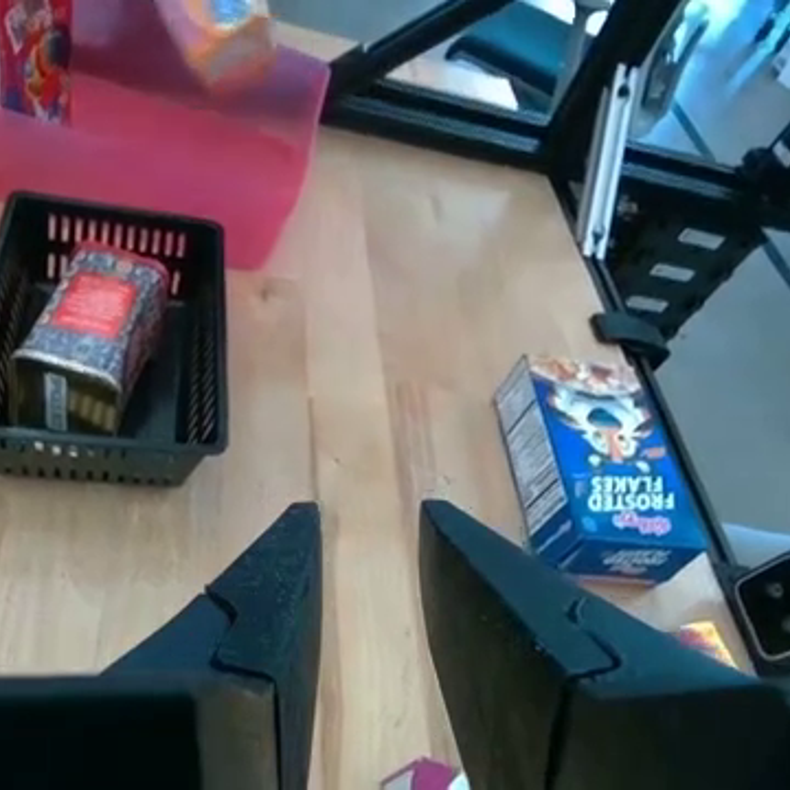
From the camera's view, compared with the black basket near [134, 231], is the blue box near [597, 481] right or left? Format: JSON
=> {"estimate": "right"}
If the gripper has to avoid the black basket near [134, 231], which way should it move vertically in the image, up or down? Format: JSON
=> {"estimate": "down"}
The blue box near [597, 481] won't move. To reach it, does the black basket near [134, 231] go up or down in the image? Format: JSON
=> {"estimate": "down"}
